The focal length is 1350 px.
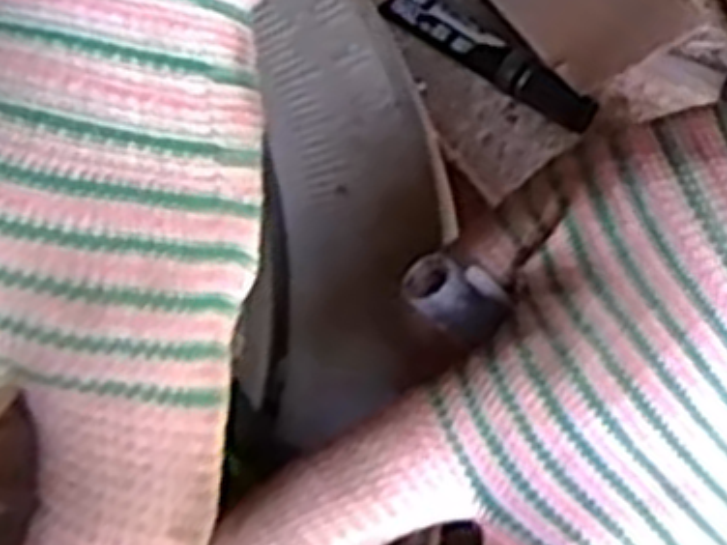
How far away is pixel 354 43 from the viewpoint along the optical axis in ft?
1.19

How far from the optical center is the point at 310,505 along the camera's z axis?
270 millimetres

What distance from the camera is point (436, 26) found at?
44.4 centimetres

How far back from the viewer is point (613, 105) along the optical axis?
43.9 cm

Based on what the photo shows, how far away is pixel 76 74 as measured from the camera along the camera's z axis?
225 millimetres

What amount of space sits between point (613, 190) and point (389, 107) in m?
0.10

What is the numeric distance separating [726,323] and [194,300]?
0.10m

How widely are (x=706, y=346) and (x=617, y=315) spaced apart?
0.02 meters

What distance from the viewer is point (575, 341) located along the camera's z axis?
264mm

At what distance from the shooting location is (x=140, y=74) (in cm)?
22.7

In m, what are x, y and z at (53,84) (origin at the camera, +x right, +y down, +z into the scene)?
(-0.048, -0.030, 0.224)

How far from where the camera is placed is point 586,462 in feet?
0.86

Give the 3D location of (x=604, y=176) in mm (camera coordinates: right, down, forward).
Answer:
(51, -20, 281)

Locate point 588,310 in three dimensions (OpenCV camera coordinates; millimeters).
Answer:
(45, 8, 266)

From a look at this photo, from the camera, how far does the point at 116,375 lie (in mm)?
224
